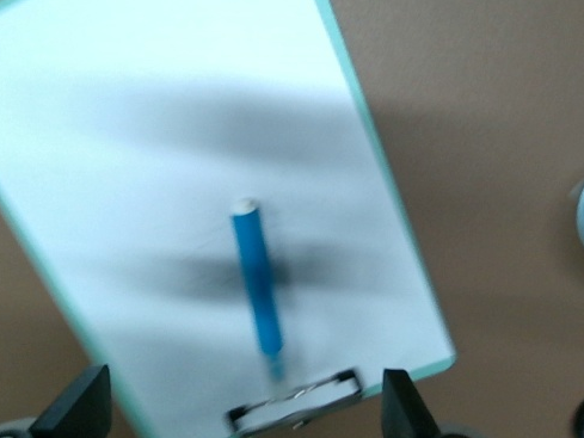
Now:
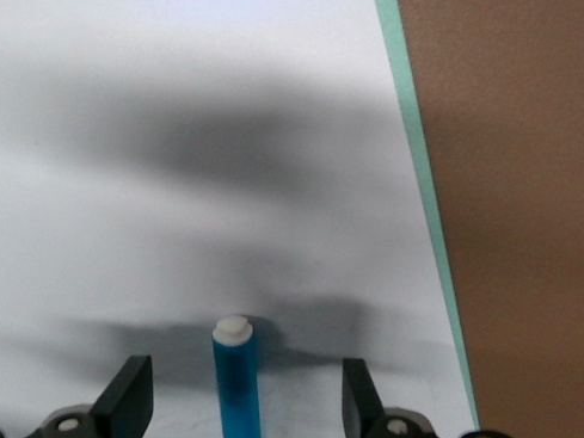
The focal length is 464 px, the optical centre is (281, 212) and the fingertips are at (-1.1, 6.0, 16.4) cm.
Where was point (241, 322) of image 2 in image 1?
[246, 202]
